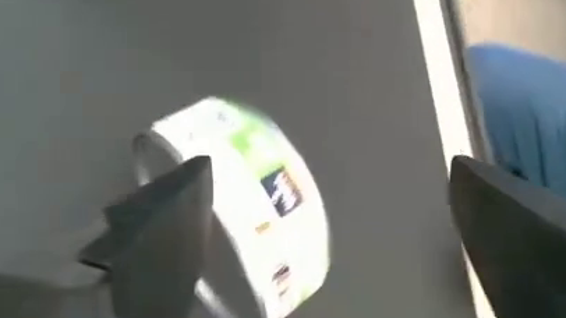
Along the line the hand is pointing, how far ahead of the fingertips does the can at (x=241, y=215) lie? 14 mm
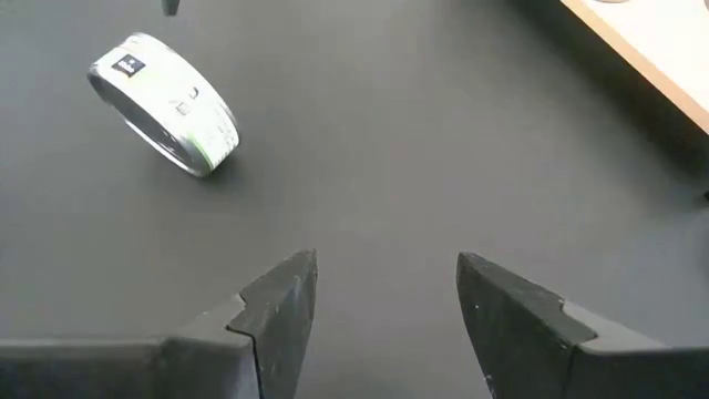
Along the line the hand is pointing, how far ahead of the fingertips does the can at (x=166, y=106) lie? 88 mm
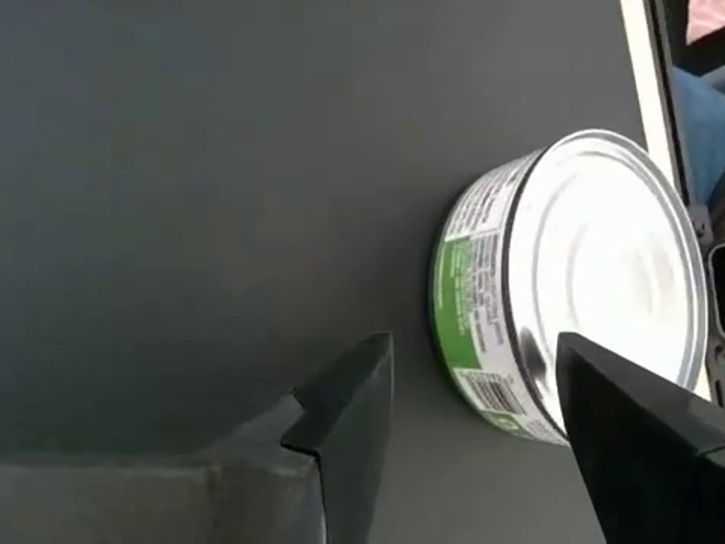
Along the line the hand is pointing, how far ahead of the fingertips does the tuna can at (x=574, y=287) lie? 18 mm
